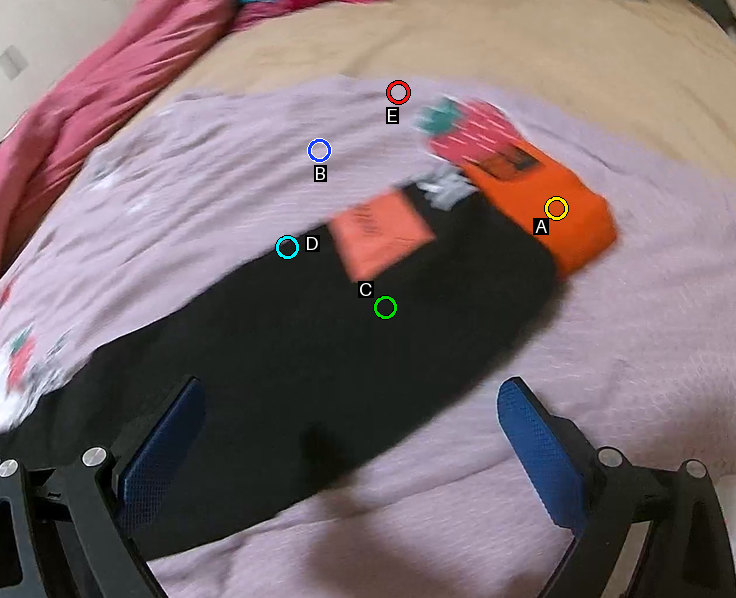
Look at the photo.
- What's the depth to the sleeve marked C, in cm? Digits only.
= 15.2
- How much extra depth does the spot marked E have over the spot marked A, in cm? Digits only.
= 10.1
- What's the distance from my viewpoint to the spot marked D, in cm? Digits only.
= 19.0
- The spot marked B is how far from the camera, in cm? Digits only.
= 22.3
